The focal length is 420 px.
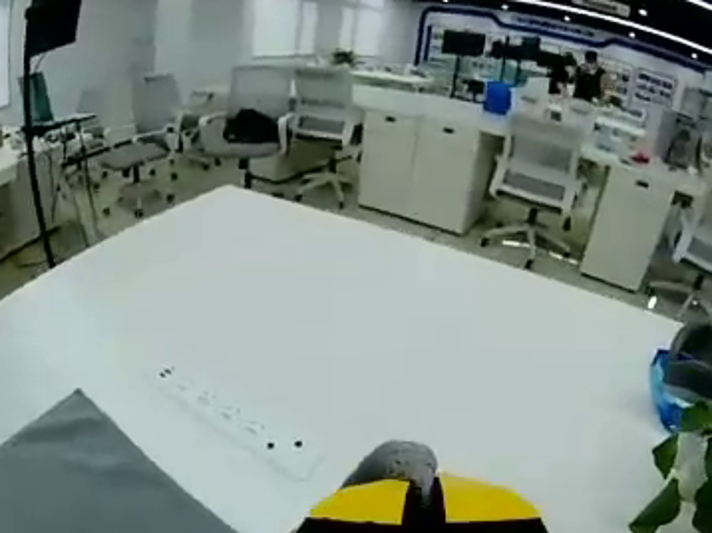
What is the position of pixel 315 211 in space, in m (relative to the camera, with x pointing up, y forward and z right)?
(0.137, 1.054, -0.103)

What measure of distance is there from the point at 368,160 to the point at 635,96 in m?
4.788

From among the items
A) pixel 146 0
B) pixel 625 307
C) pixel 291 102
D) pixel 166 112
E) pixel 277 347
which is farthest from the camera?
pixel 146 0

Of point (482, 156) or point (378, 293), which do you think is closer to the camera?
point (378, 293)

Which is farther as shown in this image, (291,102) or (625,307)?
(291,102)

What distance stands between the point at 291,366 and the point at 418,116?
2358mm

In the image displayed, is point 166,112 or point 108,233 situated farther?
point 166,112

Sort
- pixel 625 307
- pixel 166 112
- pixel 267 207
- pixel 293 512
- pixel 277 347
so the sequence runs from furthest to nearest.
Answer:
pixel 166 112
pixel 267 207
pixel 625 307
pixel 277 347
pixel 293 512

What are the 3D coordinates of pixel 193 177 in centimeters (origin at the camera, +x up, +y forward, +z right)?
(80.6, 357.8, -148.0)

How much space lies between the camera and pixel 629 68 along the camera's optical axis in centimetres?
480.6

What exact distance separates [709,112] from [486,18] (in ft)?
12.017

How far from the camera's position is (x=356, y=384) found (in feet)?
1.808

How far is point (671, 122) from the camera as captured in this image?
7.991ft

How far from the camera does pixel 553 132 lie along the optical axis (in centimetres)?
224.3

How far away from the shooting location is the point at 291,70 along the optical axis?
2.794 metres

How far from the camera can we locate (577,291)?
0.782 m

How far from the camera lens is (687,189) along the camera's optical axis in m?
1.854

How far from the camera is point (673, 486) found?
0.268m

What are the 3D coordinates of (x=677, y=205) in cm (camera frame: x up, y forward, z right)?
(41.5, 203.3, 195.2)

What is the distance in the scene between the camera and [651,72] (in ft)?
15.188

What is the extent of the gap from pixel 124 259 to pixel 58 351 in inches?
11.71

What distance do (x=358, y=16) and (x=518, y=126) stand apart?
484.6 cm

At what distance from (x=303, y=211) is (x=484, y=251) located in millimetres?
1825
